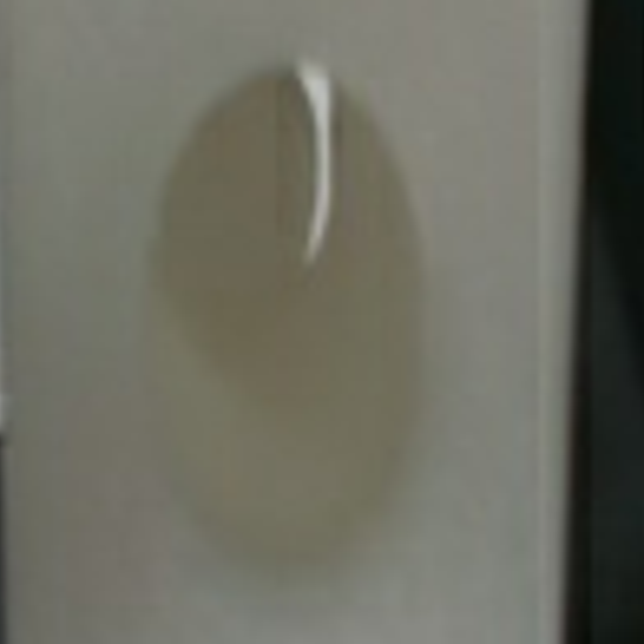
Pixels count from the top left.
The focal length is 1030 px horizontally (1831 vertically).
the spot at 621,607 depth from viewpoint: 8.8 in.
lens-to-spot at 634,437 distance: 8.6 in.
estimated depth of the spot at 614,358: 8.5 in.
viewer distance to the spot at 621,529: 8.7 in.
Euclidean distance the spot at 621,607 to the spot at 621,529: 0.4 in.
